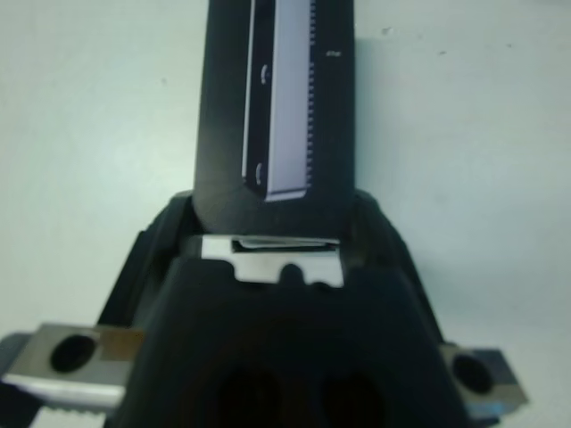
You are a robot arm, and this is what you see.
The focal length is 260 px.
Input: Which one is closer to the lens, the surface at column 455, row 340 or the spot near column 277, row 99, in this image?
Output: The spot near column 277, row 99
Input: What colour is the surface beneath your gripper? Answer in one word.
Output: White
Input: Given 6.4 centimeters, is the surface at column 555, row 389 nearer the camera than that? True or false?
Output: False
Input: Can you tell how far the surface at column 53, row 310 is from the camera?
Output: 15.4 centimeters
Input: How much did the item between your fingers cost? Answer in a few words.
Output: Can't tell from the photo.
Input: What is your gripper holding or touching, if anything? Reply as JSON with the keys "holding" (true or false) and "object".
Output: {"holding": true, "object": "black box with a picture of a pale device on it"}
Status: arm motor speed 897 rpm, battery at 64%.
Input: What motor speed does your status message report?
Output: The arm motor speed is reported as 897 rpm.
